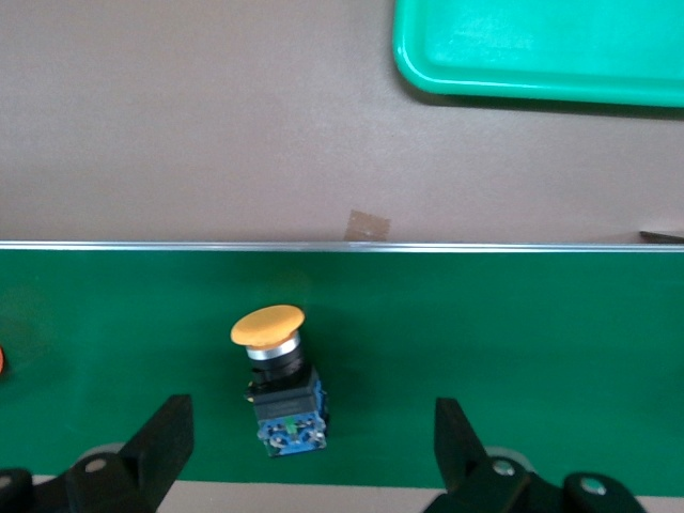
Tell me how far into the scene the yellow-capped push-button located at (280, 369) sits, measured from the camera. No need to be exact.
Looks like 0.20 m.
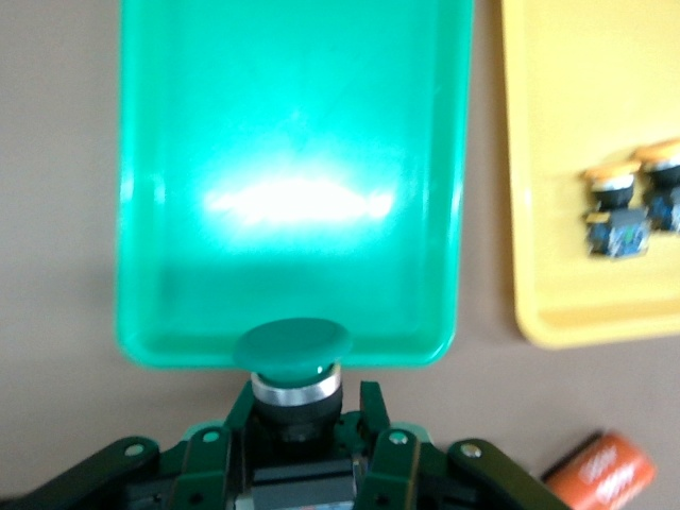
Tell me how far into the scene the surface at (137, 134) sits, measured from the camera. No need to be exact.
Looks like 0.29 m.
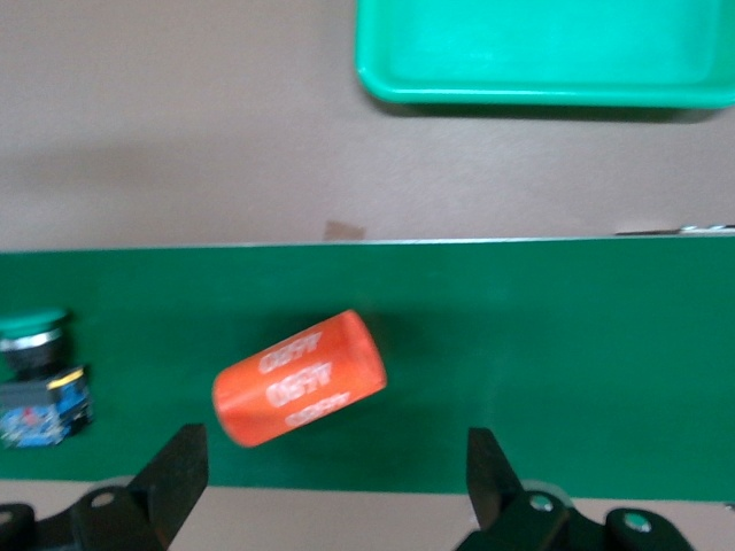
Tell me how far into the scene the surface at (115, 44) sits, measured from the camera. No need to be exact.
Looks like 0.32 m.
